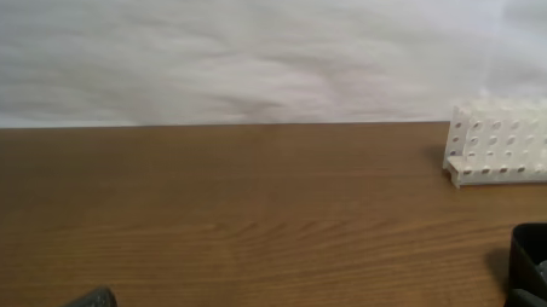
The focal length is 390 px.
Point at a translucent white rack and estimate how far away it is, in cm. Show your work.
Location: (517, 142)
Edge pixels: (530, 102), (533, 181)
Apparent size = √((533 - 530)² + (181 - 102)²) = 79 px
Real size ≈ 9.6 cm
Depth = focal length × real size / apparent size = 390 × 9.6 / 79 = 47.4 cm
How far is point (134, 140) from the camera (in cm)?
58.2
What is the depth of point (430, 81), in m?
0.609
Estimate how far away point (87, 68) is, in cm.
58.3
